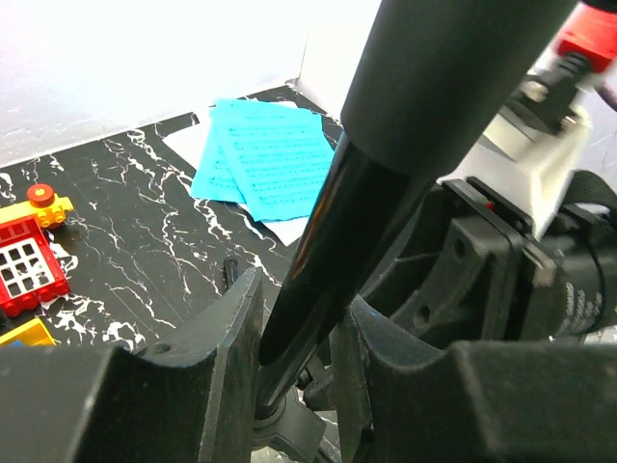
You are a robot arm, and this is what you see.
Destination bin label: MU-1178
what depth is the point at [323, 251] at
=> 8.6 cm
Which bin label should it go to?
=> It should go to bin MU-1178.
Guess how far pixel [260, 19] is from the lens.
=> 70.7 cm
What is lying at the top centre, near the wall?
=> Light blue sheets with writing.
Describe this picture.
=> A black cylindrical object is held between dark gripper fingers above a black marbled surface with blue papers and red and yellow toy pieces, with another robotic device on the right.
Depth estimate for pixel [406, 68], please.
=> 5.5 cm
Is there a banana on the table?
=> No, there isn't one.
